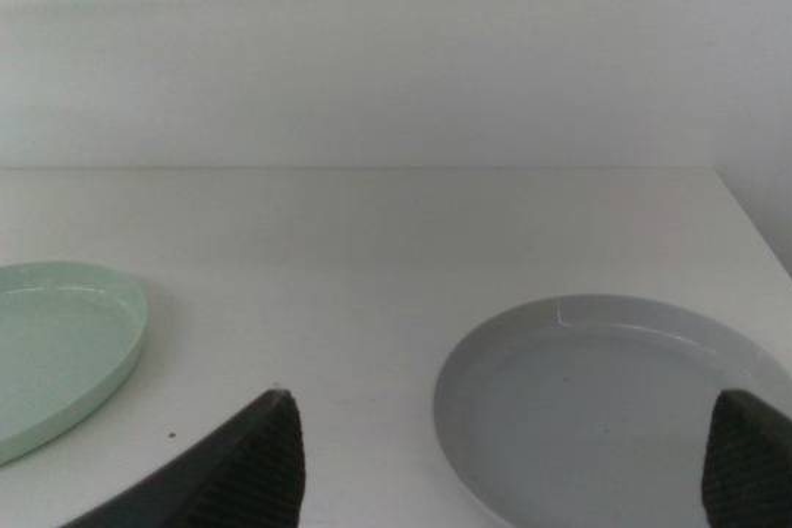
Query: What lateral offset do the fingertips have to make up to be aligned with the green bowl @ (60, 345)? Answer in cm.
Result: The side-to-side move that centers the gripper on the green bowl @ (60, 345) is 24.7 centimeters left.
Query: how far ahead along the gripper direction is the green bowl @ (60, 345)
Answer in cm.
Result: To be level with the green bowl @ (60, 345), the gripper must still advance 24.8 centimeters.
